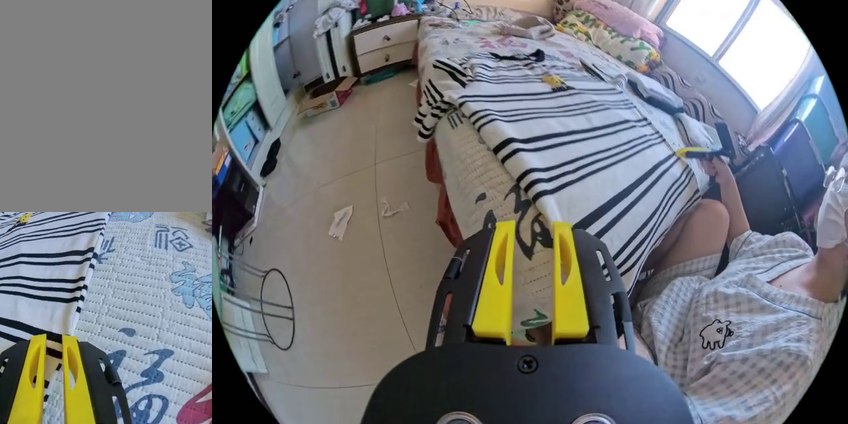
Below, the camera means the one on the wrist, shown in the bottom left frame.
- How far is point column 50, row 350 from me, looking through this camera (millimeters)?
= 156
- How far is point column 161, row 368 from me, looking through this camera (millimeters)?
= 147
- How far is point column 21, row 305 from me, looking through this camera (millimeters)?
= 194
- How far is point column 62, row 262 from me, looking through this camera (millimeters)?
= 231
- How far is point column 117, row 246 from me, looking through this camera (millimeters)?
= 238
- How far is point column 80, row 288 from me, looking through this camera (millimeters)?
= 200
